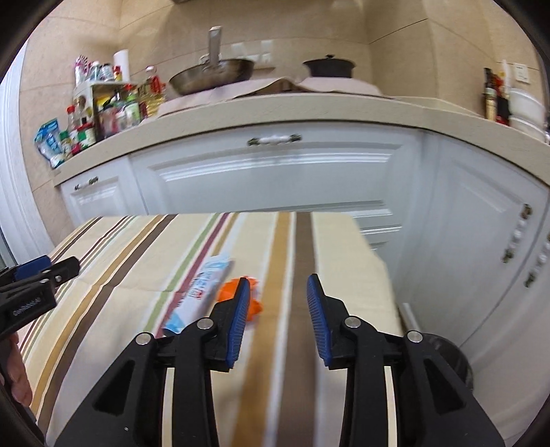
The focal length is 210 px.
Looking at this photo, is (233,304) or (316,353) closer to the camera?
(233,304)

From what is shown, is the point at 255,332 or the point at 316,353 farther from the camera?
the point at 255,332

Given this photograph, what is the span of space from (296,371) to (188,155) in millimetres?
489

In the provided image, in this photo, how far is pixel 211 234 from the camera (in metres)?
0.347

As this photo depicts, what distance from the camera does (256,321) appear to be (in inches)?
7.80

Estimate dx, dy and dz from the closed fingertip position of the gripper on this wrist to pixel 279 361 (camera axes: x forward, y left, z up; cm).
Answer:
(3.0, 0.0, -7.7)

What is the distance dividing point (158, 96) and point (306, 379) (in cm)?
94.4

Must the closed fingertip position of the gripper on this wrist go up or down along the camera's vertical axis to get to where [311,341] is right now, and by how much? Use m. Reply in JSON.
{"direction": "down", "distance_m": 0.065}

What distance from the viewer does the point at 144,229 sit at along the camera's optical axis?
387 millimetres

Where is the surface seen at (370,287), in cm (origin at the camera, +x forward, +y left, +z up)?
(22.1, -10.6, -6.4)

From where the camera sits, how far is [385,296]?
209mm

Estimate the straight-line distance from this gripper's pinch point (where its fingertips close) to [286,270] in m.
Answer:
0.132

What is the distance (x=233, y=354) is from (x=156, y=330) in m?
0.178

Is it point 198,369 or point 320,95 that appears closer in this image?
point 198,369

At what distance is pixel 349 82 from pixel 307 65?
18.2 centimetres

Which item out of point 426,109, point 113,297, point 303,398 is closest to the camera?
point 303,398

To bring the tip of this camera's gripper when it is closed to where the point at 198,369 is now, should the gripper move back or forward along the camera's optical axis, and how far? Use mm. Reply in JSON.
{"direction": "back", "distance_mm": 76}

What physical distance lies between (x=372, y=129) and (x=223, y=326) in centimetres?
52.1

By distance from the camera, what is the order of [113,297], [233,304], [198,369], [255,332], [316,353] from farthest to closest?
1. [113,297]
2. [255,332]
3. [316,353]
4. [233,304]
5. [198,369]

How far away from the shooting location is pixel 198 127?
406mm

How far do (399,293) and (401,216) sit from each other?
0.320 meters

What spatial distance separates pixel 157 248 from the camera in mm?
324

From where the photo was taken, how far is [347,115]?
40.4cm

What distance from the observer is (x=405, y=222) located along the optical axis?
1.944 ft

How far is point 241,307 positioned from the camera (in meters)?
0.098

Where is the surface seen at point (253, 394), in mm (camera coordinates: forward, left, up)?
(133, 20, -133)

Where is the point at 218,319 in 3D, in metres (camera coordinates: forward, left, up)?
(0.084, 0.026, -0.038)
